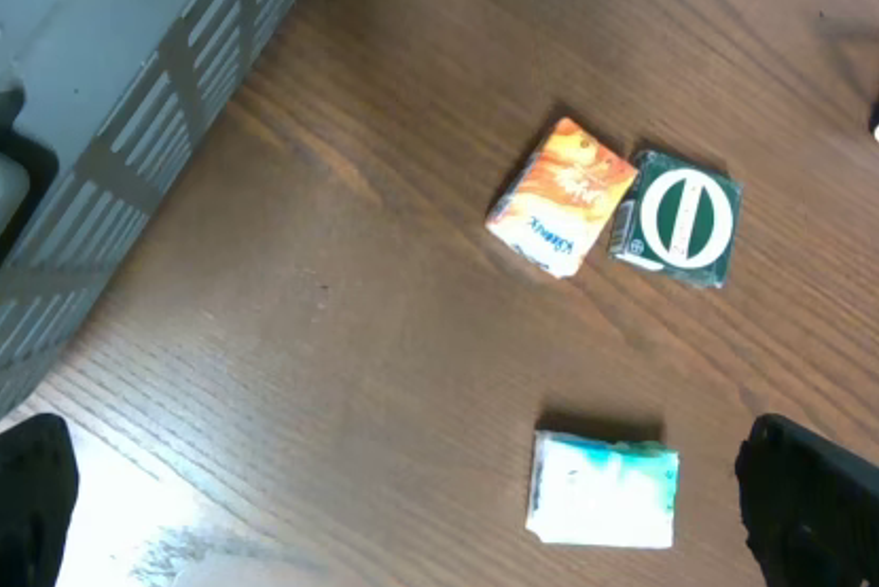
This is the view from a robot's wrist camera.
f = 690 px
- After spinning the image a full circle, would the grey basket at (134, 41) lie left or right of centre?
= left
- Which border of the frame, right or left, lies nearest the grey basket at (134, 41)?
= left
